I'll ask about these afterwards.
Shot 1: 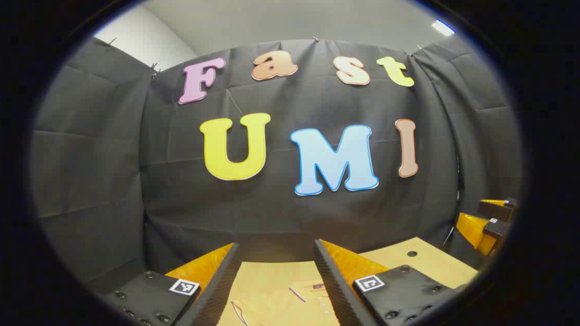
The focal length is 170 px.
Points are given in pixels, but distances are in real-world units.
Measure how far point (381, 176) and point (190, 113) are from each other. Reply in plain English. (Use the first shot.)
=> Somewhere around 1.167 metres.
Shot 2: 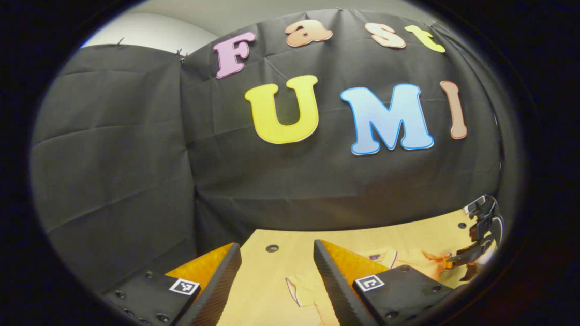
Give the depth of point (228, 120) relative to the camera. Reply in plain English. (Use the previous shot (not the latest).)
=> I'd say 0.847 metres.
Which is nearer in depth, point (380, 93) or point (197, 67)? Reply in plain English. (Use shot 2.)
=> Point (380, 93) is nearer the lens.
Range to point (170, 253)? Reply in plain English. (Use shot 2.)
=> It's roughly 0.600 metres from the lens.
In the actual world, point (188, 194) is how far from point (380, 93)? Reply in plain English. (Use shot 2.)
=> The distance is about 1.267 metres.
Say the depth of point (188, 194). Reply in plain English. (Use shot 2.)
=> I'd say 0.887 metres.
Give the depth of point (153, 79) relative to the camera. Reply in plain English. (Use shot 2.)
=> About 0.765 metres from the camera.
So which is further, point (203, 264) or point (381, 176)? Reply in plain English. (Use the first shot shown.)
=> Point (381, 176) is the farther one.
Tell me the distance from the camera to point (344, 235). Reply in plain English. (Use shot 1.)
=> About 0.691 metres.
